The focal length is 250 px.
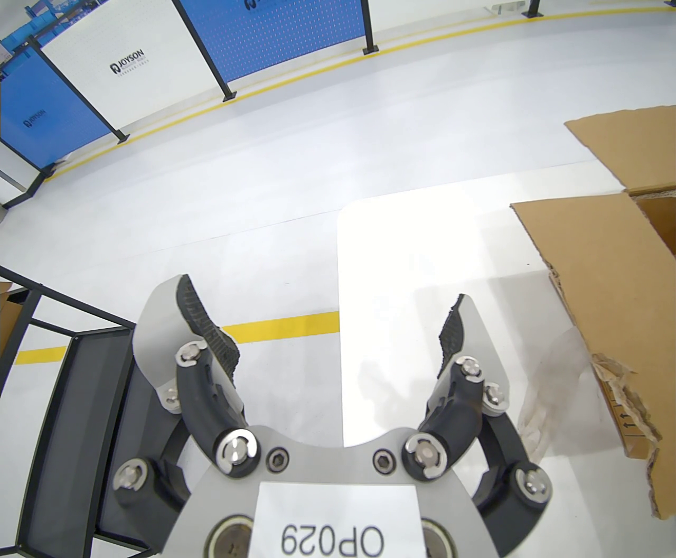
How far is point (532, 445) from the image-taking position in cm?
26.8

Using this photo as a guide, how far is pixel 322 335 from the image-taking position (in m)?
1.082

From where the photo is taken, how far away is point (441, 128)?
1473mm

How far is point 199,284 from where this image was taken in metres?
1.366

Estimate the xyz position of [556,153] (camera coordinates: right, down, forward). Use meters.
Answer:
(1.165, -0.670, 1.203)

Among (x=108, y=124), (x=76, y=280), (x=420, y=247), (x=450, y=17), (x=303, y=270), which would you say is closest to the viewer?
(x=420, y=247)

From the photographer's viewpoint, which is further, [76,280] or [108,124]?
[108,124]

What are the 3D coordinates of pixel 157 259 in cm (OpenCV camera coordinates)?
(-106.1, -15.7, 154.7)

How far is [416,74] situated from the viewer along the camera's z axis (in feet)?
5.895

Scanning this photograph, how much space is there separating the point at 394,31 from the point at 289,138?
1448 mm

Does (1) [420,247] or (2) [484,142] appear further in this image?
(2) [484,142]

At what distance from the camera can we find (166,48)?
6.690 ft

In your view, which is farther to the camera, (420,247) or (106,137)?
(106,137)

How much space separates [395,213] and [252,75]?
2.728m

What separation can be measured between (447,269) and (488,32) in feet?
9.129

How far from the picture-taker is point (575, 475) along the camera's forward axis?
243 millimetres

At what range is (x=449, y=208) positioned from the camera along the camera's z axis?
43.8cm

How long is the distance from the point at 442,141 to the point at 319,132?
2.690 ft

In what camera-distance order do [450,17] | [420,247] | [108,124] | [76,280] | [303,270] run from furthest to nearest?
[108,124]
[450,17]
[76,280]
[303,270]
[420,247]

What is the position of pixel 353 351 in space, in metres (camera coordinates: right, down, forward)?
(0.037, 0.097, 0.368)

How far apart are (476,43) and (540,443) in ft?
9.073

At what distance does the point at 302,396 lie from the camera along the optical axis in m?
0.980

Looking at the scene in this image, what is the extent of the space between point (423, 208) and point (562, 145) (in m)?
1.423
